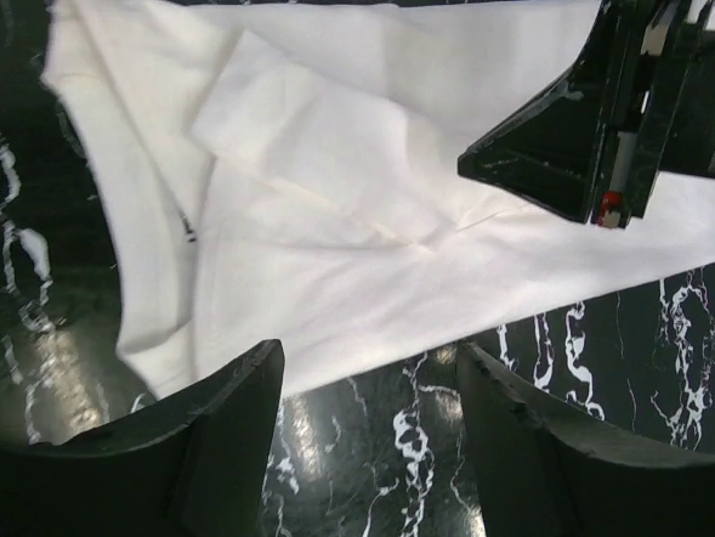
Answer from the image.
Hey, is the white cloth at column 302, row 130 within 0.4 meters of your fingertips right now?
Yes.
